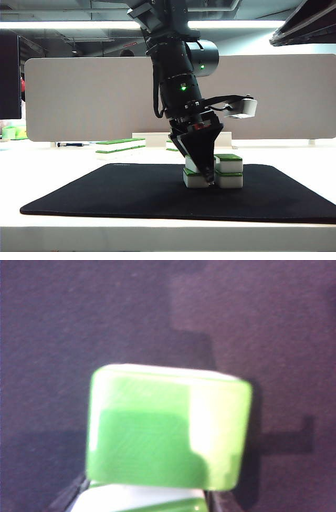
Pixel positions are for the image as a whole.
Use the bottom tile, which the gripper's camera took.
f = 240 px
teleop check: sideways distance from claw to the green-topped tile at (168,428)?
Answer: 0.008 meters right.
How much up or down, in tool terms, separates the jaws' aim from the green-topped tile at (168,428)?
Answer: 0.037 meters up.
